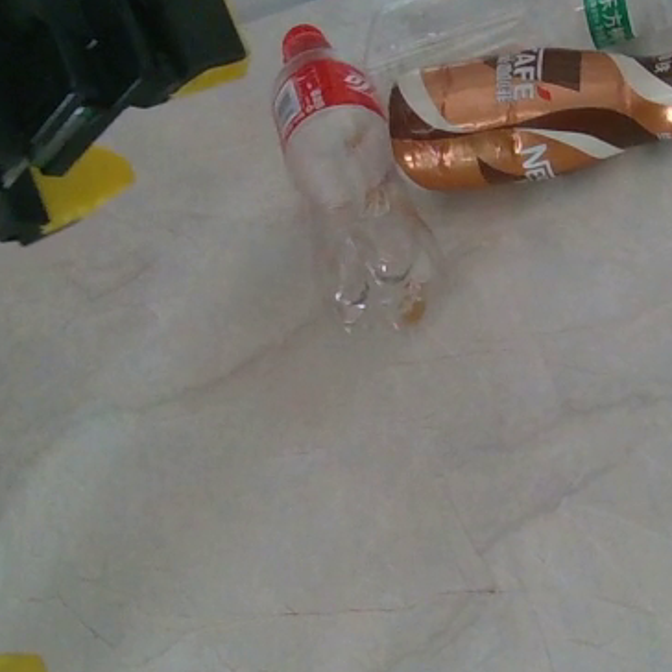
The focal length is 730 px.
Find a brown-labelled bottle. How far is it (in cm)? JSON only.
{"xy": [534, 115], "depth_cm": 32.1}
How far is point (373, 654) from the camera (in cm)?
30.1
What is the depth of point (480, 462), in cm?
31.5
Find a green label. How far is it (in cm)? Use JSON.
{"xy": [613, 6], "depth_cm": 34.0}
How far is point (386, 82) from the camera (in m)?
0.38
